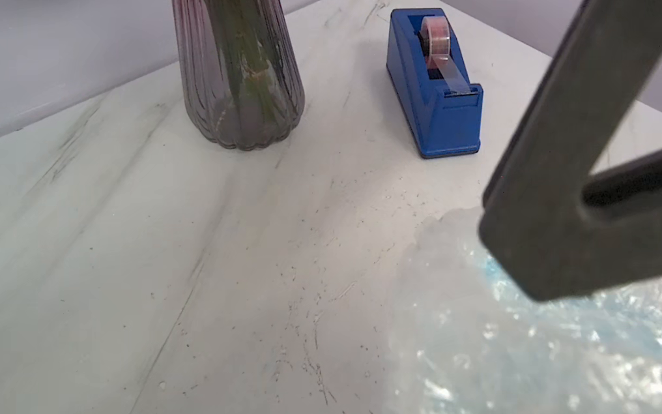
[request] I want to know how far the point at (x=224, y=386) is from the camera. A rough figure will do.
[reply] 291 mm
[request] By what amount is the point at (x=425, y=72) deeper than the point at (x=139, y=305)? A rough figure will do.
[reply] 70 mm
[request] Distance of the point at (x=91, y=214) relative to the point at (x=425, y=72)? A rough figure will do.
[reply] 295 mm
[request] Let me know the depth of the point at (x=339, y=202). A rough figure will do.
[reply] 382 mm
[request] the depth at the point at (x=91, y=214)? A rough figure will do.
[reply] 385 mm
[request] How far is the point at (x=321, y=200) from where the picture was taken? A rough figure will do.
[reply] 384 mm
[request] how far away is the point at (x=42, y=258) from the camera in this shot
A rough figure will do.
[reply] 361 mm
